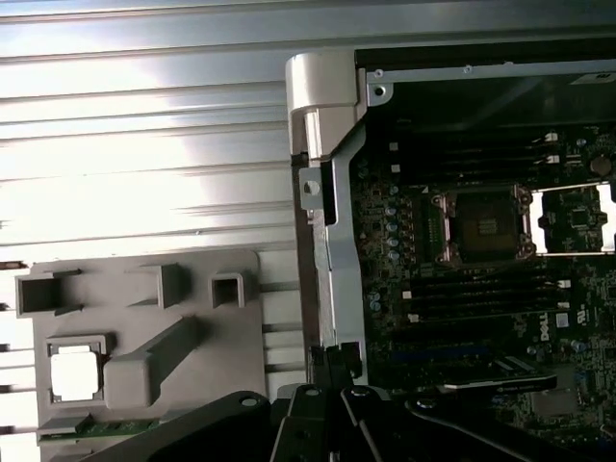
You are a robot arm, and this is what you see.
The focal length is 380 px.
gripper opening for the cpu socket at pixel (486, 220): 84 millimeters
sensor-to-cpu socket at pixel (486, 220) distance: 358 millimeters
